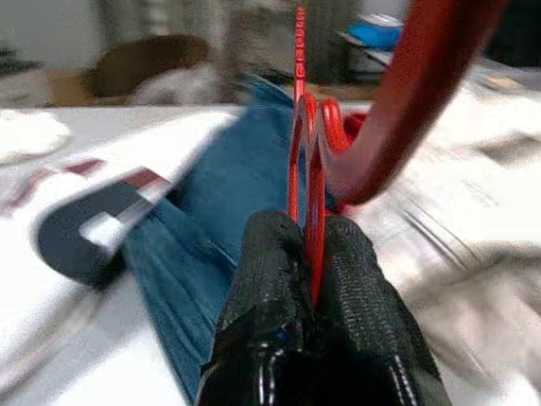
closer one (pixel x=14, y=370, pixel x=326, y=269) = Pixel x=326, y=269.
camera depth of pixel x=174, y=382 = 22.2 centimetres.
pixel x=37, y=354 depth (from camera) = 23.9 centimetres.
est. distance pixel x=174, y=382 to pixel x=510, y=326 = 19.5 centimetres.
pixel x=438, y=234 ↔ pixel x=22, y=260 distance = 24.0 centimetres.
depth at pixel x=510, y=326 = 21.7 centimetres.
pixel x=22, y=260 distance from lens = 22.6 centimetres.
